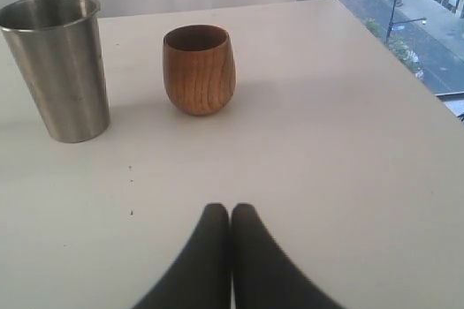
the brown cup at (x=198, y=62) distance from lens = 430 mm.
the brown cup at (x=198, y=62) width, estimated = 74 mm.
